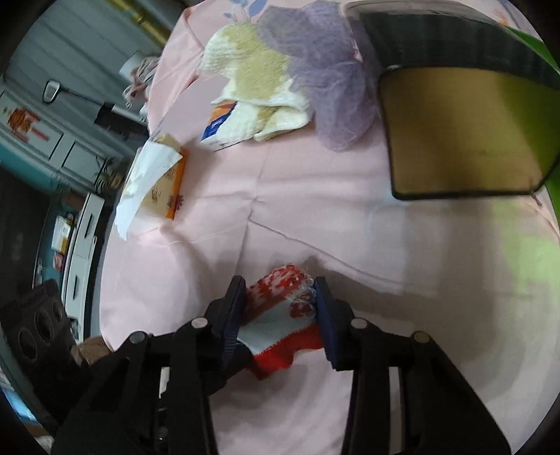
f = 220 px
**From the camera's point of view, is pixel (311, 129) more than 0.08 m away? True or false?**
true

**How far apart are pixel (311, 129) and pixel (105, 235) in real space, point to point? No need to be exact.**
~2.20 m

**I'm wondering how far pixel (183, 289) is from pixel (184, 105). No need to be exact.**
~0.39 m

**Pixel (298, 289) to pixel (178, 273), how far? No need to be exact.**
~0.14 m

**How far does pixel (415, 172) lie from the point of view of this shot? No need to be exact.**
~0.09 m

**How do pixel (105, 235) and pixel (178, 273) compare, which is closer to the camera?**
pixel (178, 273)

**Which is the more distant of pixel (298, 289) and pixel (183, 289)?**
pixel (183, 289)

